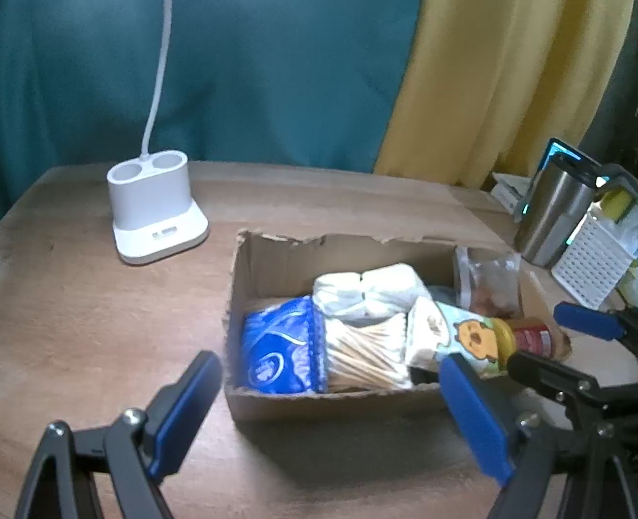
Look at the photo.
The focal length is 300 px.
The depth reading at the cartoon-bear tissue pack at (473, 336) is 17.5 centimeters.
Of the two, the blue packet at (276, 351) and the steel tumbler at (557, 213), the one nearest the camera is the blue packet.
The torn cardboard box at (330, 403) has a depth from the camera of 14.1 centimeters.
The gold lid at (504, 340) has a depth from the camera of 18.5 centimeters.
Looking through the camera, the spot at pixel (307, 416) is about 16.4 centimeters away.
